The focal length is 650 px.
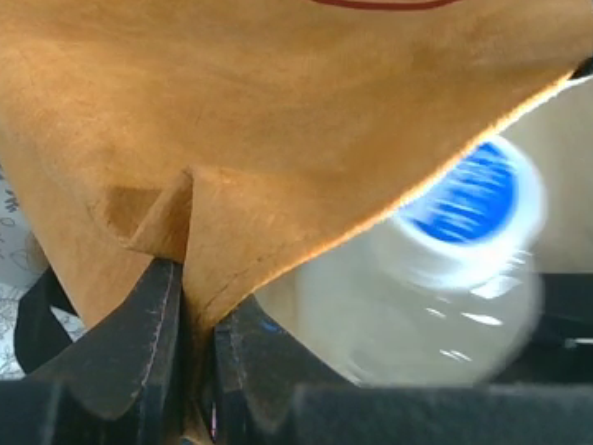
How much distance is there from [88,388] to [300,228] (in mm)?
55

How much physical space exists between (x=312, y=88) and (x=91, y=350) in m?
0.135

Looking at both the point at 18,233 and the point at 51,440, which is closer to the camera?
the point at 51,440

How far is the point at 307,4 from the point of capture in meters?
0.229

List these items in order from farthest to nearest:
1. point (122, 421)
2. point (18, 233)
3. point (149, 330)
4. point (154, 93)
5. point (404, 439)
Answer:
point (18, 233) > point (154, 93) > point (149, 330) > point (122, 421) > point (404, 439)

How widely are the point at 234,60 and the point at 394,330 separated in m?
0.129

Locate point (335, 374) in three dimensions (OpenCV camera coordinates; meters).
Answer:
(0.005, 0.019, 0.084)

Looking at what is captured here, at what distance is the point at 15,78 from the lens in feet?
0.593

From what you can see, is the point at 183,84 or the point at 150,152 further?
the point at 183,84

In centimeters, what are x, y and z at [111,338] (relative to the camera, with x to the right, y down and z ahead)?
(-2.6, 1.7, 9.1)

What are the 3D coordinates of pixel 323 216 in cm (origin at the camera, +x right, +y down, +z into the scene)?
(0.5, -0.1, 12.5)

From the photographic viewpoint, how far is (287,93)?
0.201 m

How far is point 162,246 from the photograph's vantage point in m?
0.134

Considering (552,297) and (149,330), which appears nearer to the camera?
(149,330)

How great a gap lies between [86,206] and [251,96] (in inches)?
2.71

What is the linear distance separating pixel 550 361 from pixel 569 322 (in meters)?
0.028

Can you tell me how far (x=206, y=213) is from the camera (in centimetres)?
12.3

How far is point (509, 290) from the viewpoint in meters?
0.272

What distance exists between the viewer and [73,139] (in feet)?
0.545

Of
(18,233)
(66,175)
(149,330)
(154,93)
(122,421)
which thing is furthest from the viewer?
(18,233)

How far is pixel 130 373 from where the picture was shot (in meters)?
0.078

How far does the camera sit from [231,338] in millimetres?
95

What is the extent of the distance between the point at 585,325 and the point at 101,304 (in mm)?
173
